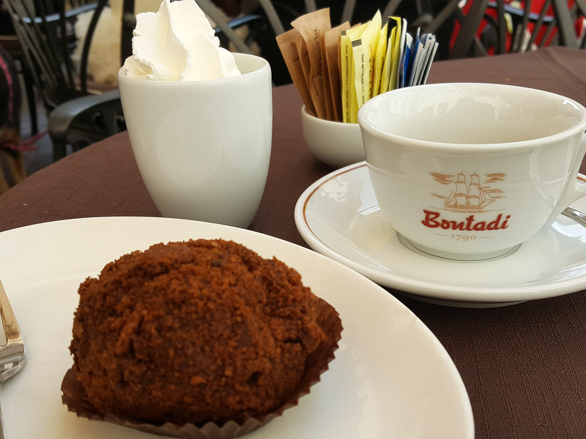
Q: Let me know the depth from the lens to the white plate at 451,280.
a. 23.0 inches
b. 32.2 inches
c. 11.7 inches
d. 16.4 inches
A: c
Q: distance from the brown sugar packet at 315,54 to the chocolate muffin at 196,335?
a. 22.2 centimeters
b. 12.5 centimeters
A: a
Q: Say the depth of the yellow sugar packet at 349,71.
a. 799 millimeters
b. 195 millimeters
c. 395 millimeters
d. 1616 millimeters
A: c
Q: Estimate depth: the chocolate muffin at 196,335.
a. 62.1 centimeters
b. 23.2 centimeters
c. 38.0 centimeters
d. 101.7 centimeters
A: b
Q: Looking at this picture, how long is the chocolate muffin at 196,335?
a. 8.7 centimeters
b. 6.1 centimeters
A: a
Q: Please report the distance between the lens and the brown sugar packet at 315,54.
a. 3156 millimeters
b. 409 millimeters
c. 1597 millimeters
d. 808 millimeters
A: b
